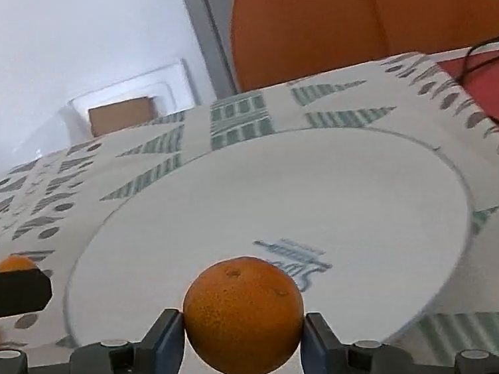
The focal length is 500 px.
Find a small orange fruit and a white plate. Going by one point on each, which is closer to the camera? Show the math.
Small orange fruit: at (243, 311), depth: about 12.6 cm
White plate: at (361, 215), depth: about 26.5 cm
Compare the depths: 12.6 < 26.5
Answer: small orange fruit
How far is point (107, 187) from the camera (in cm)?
42.2
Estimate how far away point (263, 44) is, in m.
0.69
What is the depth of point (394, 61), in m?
0.49
